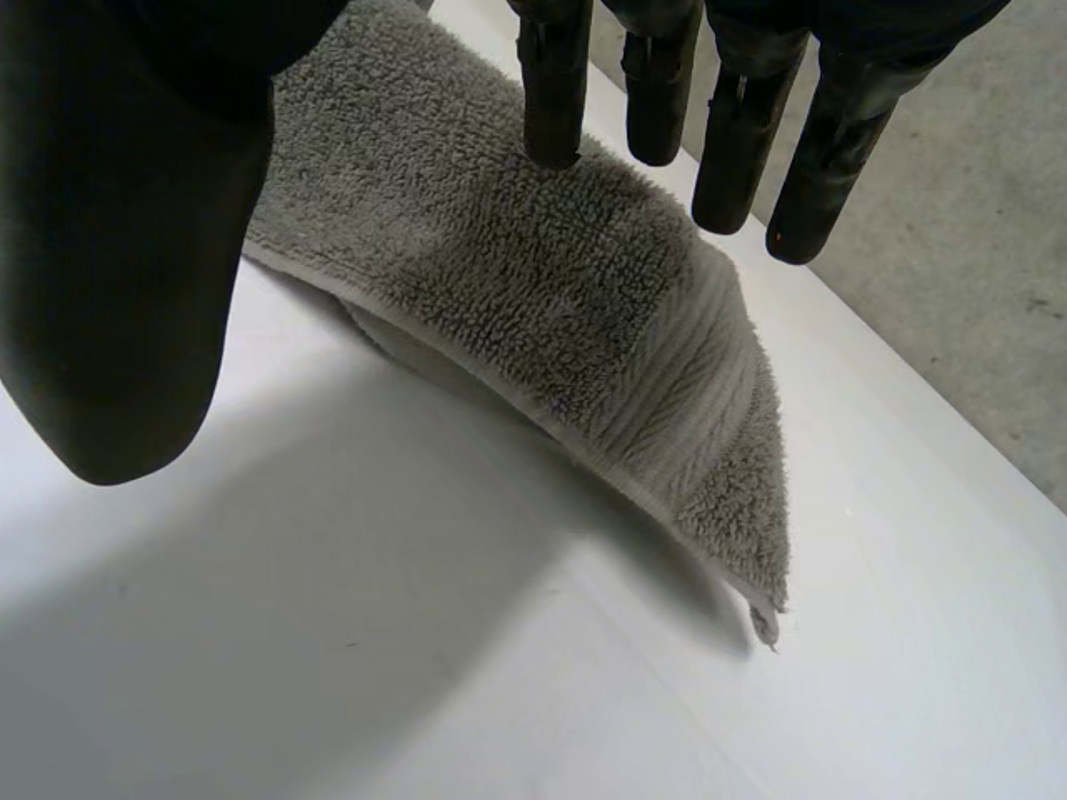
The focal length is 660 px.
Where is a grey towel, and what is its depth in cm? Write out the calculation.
Position in the image: (569, 287)
Endpoints: (497, 400), (654, 189)
Size in pixels = √((654 - 497)² + (400 - 189)²) = 263 px
True size ≈ 7.9 cm
Depth = focal length · true size / size in pixels = 660 · 7.9 / 263 = 19.8 cm
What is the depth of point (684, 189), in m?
0.582
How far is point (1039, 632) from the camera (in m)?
0.373
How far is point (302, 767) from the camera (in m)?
0.125
